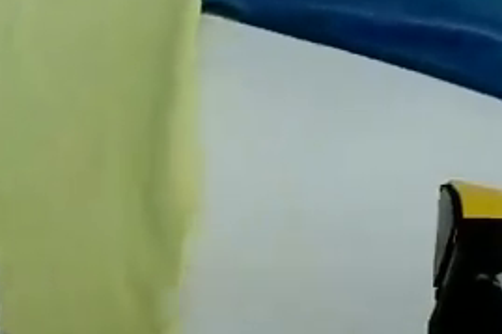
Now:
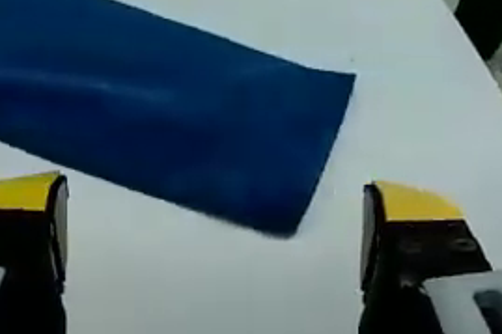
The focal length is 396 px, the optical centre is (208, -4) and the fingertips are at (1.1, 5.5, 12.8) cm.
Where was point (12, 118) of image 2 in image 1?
[402, 52]
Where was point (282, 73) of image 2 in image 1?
out of view
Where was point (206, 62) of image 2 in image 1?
out of view
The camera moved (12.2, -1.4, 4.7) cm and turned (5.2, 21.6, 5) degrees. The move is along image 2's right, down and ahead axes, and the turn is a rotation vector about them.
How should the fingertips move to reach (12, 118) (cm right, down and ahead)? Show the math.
In image 1: (402, 52)
Lens distortion: too large to triangulate
Estimated depth: about 16.7 cm
Right of the camera: about -9.4 cm
Down from the camera: about 5.9 cm
From the fingertips = (right, down, depth) - fingertips = (-9.4, 5.9, 16.7) - (1.1, 5.5, 12.8) = (-10.5, 0.4, 3.9) cm
Between the fingers? no
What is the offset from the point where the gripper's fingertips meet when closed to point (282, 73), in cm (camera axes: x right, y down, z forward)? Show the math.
In image 1: out of view, so can't triangulate
Estimated depth: about 19.0 cm
Right of the camera: about 3.7 cm
Down from the camera: about 3.8 cm
From the fingertips = (right, down, depth) - fingertips = (3.7, 3.8, 19.0) - (1.1, 5.5, 12.8) = (2.6, -1.7, 6.2) cm
Between the fingers? no
